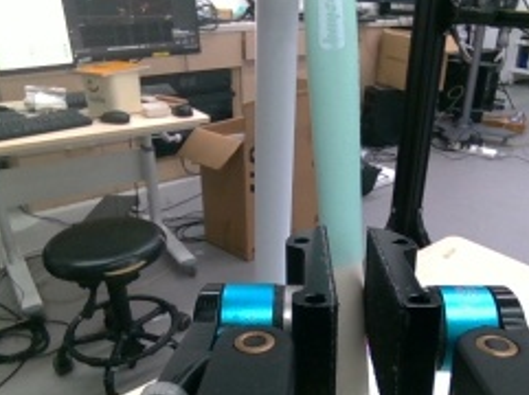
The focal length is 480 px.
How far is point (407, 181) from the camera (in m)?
1.649
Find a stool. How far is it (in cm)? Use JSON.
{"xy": [104, 249], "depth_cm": 123.3}
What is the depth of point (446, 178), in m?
3.148
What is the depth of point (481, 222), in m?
2.577
